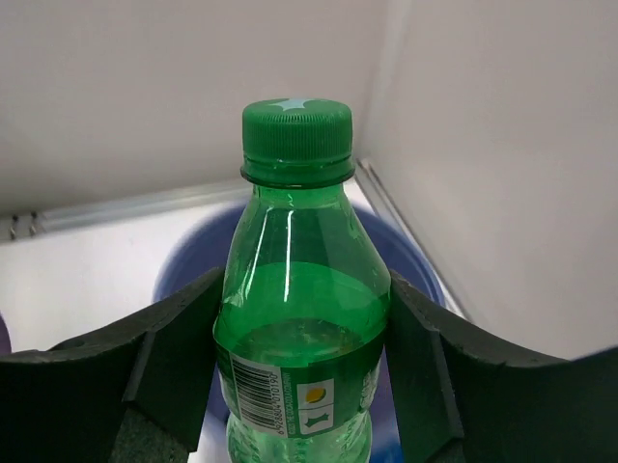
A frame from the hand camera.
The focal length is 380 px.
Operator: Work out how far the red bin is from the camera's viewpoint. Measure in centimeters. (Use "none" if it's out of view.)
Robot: none
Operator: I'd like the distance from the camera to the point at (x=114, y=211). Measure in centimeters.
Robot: Roughly 70.7 centimetres.
